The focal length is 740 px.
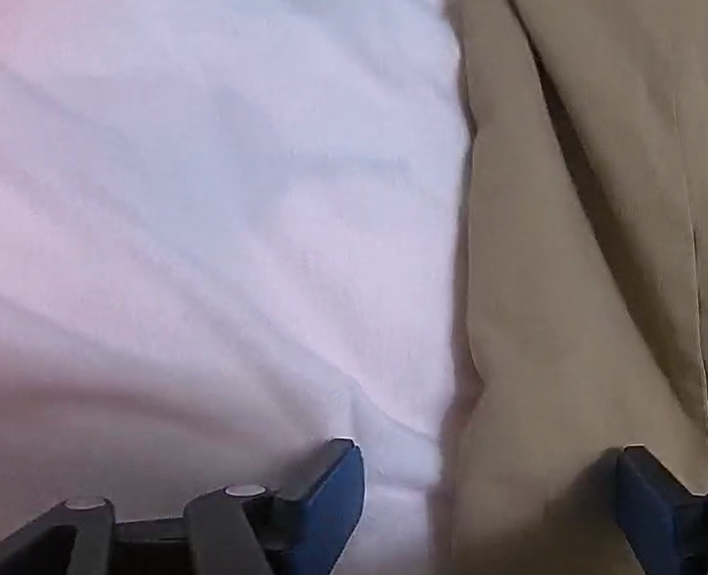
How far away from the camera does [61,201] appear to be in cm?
17.7

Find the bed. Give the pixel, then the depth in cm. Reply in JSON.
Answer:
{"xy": [93, 76], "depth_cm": 19.3}

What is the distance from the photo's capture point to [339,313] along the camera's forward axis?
0.182 m

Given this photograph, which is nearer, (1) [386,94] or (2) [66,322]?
(2) [66,322]

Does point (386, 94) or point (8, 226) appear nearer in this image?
point (8, 226)

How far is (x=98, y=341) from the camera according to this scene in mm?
166

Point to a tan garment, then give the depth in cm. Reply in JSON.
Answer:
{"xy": [693, 154], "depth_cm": 20.2}

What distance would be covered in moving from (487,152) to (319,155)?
4.8 centimetres

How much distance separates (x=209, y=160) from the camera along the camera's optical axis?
0.191 m

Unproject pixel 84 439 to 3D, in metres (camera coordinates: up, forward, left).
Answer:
(-0.034, 0.156, 0.062)

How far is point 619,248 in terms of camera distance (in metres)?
0.195

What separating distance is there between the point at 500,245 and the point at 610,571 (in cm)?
8.9

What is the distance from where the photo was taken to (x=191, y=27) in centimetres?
20.6

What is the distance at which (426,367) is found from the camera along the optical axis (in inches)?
7.13

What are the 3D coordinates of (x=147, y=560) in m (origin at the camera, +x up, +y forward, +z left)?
(-0.037, 0.093, 0.029)

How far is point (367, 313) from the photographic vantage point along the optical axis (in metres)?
0.184

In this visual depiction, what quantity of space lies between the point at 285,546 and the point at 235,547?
0.012 metres

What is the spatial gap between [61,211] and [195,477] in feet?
0.241
